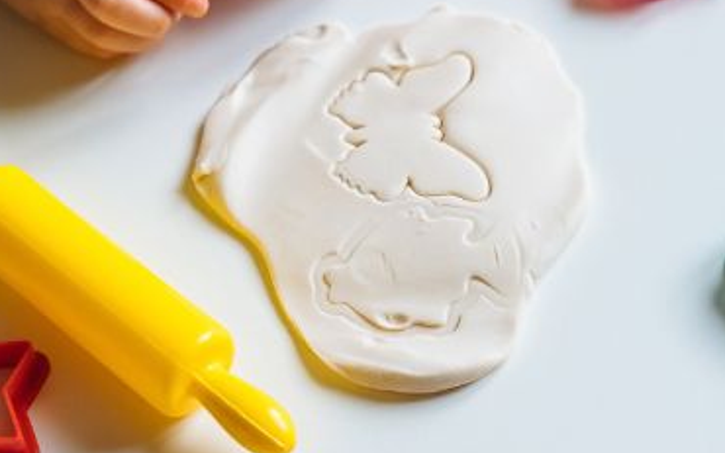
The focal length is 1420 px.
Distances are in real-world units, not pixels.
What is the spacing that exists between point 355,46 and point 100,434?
0.75ft

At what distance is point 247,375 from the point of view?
0.57 m

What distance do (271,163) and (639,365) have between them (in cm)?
19

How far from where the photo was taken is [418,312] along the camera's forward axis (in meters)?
0.57

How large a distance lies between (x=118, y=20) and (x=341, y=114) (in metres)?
0.12

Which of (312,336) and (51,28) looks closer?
(312,336)

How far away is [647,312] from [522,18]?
18cm

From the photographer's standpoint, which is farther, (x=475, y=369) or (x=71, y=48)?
(x=71, y=48)

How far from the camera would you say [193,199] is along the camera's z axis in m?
0.63

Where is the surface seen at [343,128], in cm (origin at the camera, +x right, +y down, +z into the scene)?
(-1, -4, 64)

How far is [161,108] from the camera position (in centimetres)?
66

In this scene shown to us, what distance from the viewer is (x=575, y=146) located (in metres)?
0.62

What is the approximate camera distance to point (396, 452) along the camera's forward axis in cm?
54

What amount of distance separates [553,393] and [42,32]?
12.7 inches

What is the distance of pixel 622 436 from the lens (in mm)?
531

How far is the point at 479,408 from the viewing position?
0.55m

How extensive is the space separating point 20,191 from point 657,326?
10.5 inches

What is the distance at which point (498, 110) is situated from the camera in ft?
2.09

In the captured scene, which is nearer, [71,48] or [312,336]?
[312,336]

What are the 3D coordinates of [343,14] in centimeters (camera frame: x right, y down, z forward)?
(-1, -10, 69)

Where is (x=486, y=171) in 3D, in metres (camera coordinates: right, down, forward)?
(0.05, -0.02, 0.62)
